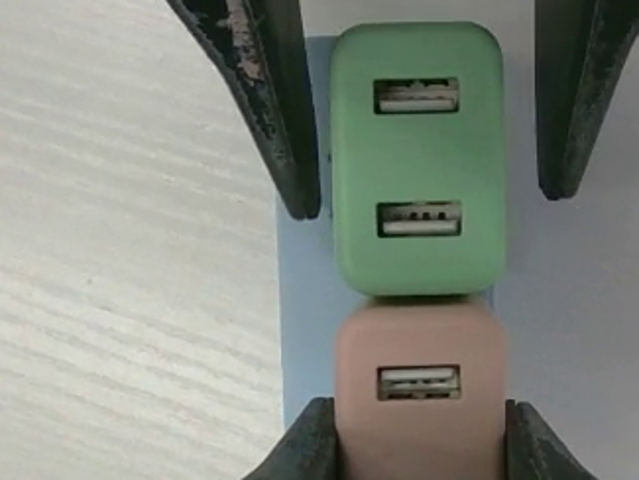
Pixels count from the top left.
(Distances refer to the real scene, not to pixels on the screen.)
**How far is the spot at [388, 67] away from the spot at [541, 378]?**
approx 9.8 cm

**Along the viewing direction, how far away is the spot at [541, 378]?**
That's 19.4 cm.

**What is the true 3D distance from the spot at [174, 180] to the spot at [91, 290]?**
The distance is about 3.2 cm.

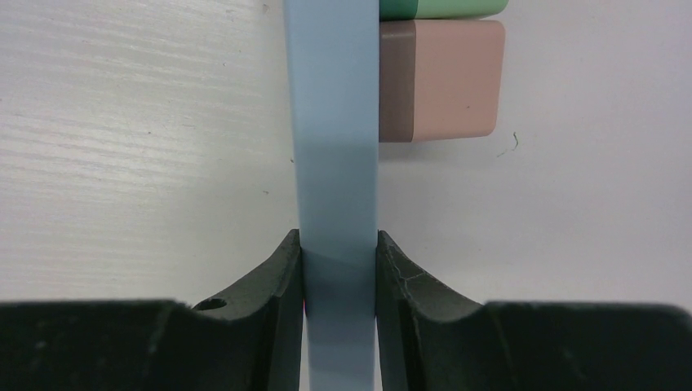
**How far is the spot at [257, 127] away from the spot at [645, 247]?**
approx 31.5 cm

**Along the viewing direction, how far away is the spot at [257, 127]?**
That's 16.9 cm.

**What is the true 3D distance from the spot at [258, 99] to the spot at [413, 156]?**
The distance is about 8.8 cm.

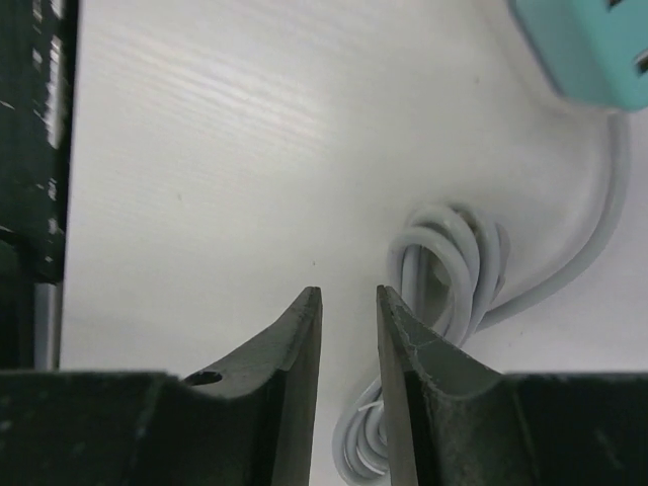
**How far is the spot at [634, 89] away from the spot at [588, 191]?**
approx 9.6 cm

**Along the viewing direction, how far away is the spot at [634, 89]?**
That's 10.2 cm.

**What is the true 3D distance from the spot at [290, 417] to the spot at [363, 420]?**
The distance is about 16.7 cm.

